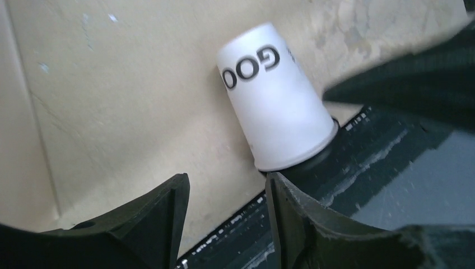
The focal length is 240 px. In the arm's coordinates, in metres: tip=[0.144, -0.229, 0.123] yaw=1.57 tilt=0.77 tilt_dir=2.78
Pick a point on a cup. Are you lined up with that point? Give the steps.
Cup: pixel (289, 126)
Where the gripper would land if lowered vertically: (198, 148)
Gap right in the picture ≈ 0.063 m
Gap up in the picture ≈ 0.028 m
Picture right, in the arm's axes = (cos(yaw), sin(yaw)) = (cos(1.57), sin(1.57)) = (0.001, 1.000)
Picture up, in the arm's axes = (-sin(yaw), cos(yaw)) = (-1.000, 0.001)
Move = gap right × picture right + gap up × picture up = 0.063 × (0.001, 1.000) + 0.028 × (-1.000, 0.001) = (-0.028, 0.063) m
Goal = tip + move = (0.144, -0.229) + (-0.028, 0.063) = (0.116, -0.166) m
Length of the move = √((-0.028)² + 0.063²) = 0.069 m
Lined up (within 0.02 m)? 0.069 ≥ 0.02, so no
